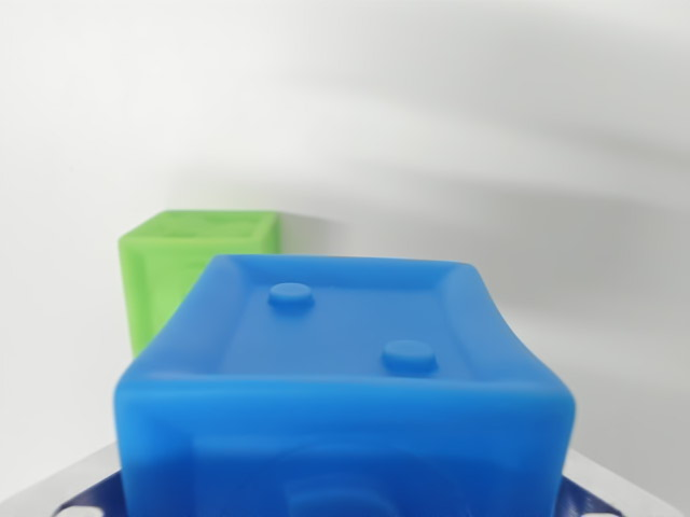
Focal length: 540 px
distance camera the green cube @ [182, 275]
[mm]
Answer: It's 212 mm away.
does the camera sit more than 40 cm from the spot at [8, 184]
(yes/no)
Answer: no
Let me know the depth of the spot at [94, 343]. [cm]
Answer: 27.7 cm.
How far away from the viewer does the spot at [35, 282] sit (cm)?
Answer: 26.8 cm.
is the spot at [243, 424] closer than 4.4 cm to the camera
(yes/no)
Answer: no
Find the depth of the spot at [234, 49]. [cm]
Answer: Close to 23.7 cm.
